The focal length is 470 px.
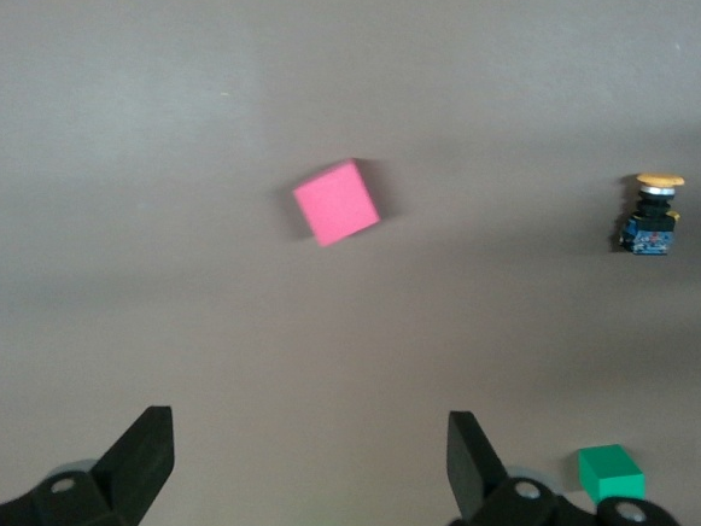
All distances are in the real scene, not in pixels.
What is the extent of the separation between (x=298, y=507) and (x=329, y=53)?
1.775ft

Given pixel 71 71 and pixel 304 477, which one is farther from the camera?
pixel 304 477

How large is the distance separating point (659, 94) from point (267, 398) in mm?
523

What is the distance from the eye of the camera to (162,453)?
14.2 cm

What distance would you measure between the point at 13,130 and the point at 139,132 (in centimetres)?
13.1

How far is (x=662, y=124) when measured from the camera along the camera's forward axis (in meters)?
0.462

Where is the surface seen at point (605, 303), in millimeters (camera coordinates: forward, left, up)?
(517, -279, -44)

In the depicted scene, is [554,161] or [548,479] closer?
[554,161]

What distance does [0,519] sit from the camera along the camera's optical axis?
0.323ft

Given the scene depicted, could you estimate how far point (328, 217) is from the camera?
430 mm

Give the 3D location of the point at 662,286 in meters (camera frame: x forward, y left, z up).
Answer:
(0.512, -0.339, -0.025)

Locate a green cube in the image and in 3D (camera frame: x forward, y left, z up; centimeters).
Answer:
[611,471], at (53.4, -29.5, -23.6)

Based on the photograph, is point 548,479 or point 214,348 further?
point 548,479

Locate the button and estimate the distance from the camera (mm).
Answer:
(652, 215), 463 mm

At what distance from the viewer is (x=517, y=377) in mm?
543

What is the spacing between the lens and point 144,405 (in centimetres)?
55.9

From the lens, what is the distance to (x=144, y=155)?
472 mm

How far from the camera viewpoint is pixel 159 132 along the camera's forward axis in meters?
0.466

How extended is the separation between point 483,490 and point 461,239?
399 mm
